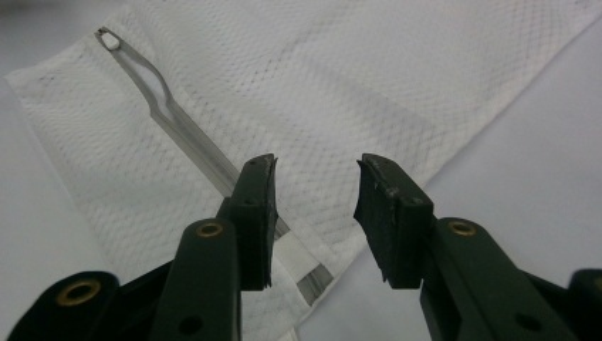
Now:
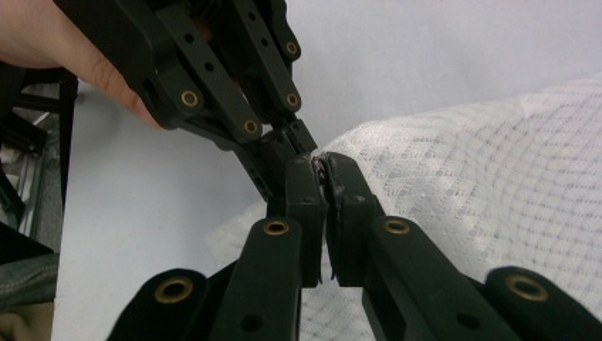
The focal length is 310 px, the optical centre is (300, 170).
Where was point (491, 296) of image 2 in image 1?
on the gripper
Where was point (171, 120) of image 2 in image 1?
moved
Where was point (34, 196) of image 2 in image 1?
out of view
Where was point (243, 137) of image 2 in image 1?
moved
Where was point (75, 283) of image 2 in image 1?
out of view
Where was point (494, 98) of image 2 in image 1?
out of view
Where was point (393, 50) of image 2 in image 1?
out of view
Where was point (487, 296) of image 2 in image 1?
on the gripper
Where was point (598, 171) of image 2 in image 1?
out of view
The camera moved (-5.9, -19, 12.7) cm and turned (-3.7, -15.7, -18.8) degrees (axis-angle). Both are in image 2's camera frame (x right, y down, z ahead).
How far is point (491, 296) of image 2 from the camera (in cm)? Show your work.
In image 1: it moves with the camera, so can't triangulate
Estimated depth ~ 5.5 cm
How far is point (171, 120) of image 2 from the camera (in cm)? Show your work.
In image 1: it moved, so can't triangulate
Estimated depth ~ 10.3 cm
